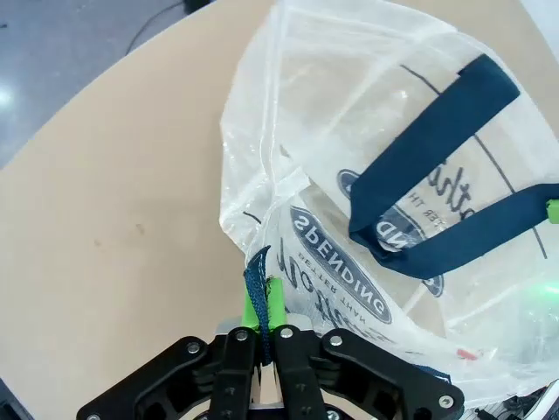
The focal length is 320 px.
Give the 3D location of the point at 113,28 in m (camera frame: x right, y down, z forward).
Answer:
(-0.752, -0.846, 1.129)

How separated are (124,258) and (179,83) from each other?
0.210 m

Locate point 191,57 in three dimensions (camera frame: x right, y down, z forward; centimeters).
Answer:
(-10.3, -18.5, 33.2)

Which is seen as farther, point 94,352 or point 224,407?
point 94,352

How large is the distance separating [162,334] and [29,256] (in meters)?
0.202

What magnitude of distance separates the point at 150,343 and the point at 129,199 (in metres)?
0.170

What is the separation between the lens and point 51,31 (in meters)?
1.086

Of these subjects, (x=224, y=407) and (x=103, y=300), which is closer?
(x=224, y=407)

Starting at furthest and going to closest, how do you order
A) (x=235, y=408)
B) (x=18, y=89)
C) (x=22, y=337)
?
(x=18, y=89)
(x=22, y=337)
(x=235, y=408)

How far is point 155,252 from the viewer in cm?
33.4

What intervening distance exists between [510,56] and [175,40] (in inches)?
21.36

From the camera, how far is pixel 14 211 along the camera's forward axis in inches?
12.04

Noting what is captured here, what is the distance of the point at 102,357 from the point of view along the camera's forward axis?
0.326m

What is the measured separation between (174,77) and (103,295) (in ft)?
0.878

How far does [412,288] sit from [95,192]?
0.364m

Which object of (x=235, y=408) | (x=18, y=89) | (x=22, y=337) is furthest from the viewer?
(x=18, y=89)

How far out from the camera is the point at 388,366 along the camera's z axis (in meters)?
0.087

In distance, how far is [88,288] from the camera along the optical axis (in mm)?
324

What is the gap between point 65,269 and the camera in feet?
1.047

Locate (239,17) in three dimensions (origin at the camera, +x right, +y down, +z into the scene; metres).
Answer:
(-0.049, -0.243, 0.337)

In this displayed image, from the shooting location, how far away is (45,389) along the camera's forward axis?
1.027 feet

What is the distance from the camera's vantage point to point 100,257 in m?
0.325

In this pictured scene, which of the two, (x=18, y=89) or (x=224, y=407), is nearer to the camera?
(x=224, y=407)
